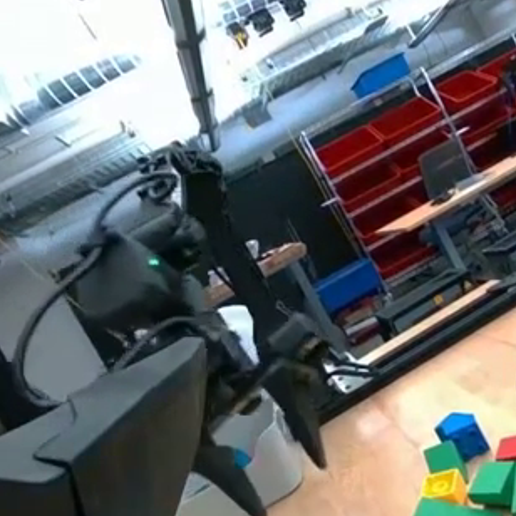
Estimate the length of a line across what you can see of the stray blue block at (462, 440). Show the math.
Real span ≈ 4.3 cm
Edges: (450, 414), (471, 457)
Apparent span = √((471 − 450)² + (457 − 414)²) = 48 px
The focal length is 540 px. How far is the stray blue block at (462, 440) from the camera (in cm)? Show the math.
Depth = focal length × real span / apparent span = 540 × 4.3 / 48 = 48.4 cm
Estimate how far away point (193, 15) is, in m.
2.801
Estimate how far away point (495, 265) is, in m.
2.658
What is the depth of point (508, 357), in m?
0.676
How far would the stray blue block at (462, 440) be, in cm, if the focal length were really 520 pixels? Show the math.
Depth = focal length × real span / apparent span = 520 × 4.3 / 48 = 46.6 cm
